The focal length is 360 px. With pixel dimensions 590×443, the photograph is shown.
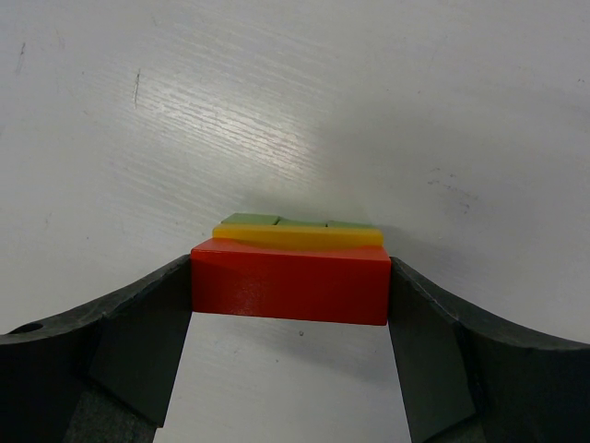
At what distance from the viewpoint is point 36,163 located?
0.200 metres

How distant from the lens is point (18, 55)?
0.190 meters

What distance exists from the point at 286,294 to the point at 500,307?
131 millimetres

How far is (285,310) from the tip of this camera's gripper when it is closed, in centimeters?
2.0

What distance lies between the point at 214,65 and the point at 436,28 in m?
0.112

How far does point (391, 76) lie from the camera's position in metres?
0.180

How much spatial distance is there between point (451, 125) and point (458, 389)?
0.139 meters

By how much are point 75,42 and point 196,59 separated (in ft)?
0.216

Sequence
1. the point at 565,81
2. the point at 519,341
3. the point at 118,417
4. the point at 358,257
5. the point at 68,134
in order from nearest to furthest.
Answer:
the point at 519,341
the point at 118,417
the point at 358,257
the point at 565,81
the point at 68,134

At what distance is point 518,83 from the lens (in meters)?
0.176

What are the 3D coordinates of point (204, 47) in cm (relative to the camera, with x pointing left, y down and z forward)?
(5.1, -8.7, 18.3)

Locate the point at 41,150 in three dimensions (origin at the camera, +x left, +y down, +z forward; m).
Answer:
(0.145, -0.038, 0.199)

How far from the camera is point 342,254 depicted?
138 millimetres

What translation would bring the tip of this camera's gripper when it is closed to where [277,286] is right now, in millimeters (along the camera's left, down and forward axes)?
(4, 6, -14)

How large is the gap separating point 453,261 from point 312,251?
0.304ft

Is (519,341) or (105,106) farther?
(105,106)

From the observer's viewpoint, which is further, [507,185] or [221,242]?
[507,185]

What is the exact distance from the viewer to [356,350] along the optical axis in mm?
207

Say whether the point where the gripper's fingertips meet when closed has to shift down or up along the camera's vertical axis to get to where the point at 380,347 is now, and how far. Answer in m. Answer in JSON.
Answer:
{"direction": "down", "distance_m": 0.054}

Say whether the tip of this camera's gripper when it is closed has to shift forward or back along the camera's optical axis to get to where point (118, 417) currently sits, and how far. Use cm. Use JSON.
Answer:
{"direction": "back", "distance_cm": 6.0}

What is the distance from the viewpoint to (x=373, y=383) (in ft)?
0.688

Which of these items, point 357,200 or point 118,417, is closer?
point 118,417

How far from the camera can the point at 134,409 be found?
0.316 feet

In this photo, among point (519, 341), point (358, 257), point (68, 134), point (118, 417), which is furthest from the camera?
point (68, 134)

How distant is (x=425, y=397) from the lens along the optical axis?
10.0cm

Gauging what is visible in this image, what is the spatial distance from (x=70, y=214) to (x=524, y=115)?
24.9 centimetres

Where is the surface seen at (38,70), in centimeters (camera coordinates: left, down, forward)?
(14.2, -7.9, 19.1)
